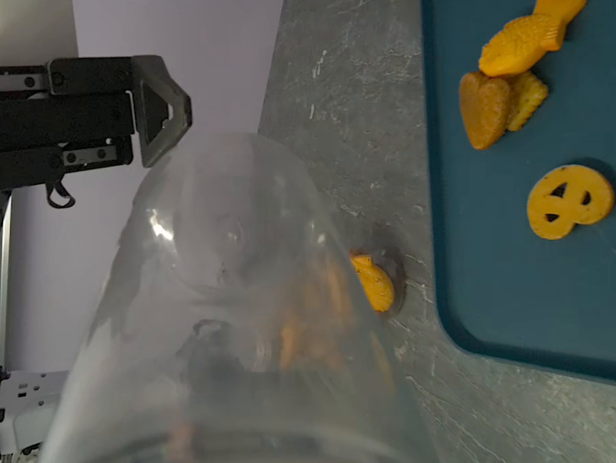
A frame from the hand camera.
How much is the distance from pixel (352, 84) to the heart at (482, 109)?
0.206 meters
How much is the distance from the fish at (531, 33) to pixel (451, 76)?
0.083 meters
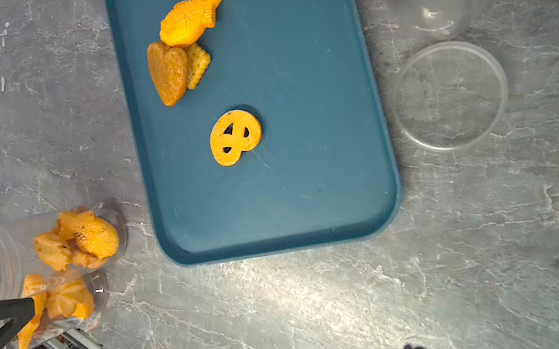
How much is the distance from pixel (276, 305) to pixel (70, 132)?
0.285 meters
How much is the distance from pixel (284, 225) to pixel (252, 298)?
0.071 meters
